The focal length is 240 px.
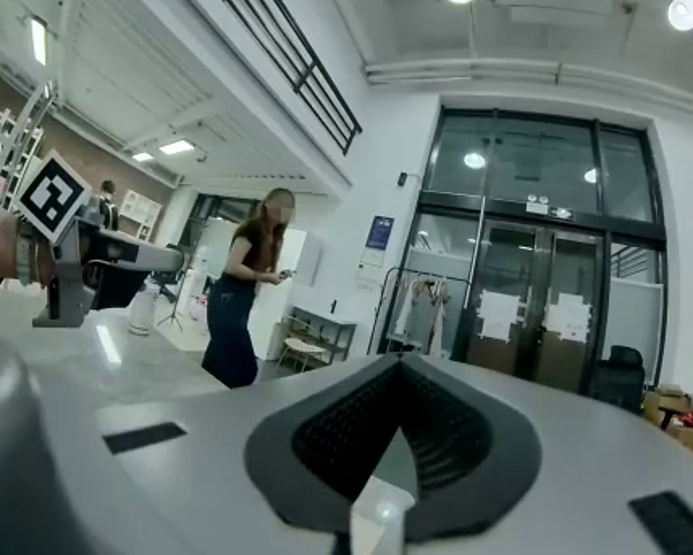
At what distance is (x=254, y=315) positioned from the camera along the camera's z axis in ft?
10.20

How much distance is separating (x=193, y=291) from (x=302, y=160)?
117.83 inches

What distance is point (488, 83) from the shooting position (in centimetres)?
255.3

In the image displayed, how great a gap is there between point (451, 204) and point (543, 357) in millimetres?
2153

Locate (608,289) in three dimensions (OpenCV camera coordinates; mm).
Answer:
(2827, 260, 1784)

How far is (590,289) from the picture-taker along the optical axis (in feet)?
6.31

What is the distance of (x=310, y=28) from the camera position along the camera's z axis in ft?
7.33

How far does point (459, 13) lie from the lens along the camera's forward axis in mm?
2117

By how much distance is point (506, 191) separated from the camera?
2.58m

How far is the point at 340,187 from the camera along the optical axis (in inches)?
127.16

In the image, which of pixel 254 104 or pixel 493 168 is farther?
pixel 493 168

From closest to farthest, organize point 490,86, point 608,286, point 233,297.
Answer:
point 233,297, point 608,286, point 490,86

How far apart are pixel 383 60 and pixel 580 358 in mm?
5379

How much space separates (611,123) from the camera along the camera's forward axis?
5.776 ft

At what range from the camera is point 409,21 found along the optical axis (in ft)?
8.51

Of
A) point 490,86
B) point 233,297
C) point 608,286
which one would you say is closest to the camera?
point 233,297

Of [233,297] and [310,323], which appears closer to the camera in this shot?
[233,297]

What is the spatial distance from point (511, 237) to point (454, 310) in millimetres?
1117

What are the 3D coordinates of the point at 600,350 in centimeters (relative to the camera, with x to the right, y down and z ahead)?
(263.6, 93.5, 177.0)

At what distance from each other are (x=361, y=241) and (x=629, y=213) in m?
3.56

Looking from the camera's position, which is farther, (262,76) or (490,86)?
(490,86)

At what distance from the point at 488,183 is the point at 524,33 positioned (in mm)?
2652

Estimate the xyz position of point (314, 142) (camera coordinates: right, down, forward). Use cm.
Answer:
(-42.4, -152.7, 260.5)
